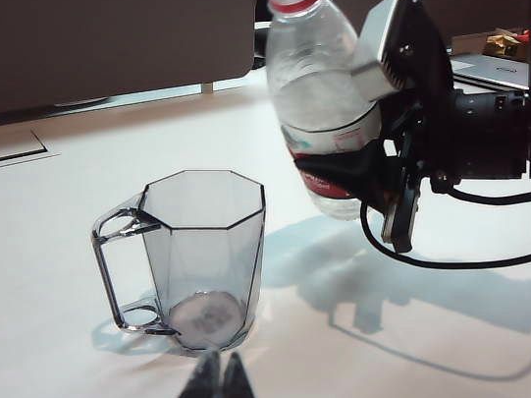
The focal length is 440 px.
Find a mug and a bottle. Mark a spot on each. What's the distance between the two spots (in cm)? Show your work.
Mug: at (197, 219), depth ≈ 31.9 cm
Bottle: at (324, 116), depth ≈ 29.5 cm
Offset across the image ≈ 11.2 cm
Depth offset = 31.9 - 29.5 = 2.4 cm
Total distance = √(offset across the image² + depth offset²) = √(11.2² + 2.4²) = 11.5 cm
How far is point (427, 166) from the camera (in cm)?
30.0
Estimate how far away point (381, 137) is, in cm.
31.4
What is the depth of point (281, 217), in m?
0.458
